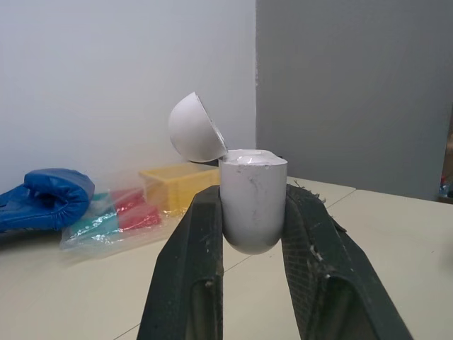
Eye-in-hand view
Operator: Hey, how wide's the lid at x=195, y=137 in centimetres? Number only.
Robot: 1.5
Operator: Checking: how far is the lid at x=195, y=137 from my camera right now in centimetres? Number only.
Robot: 8.3
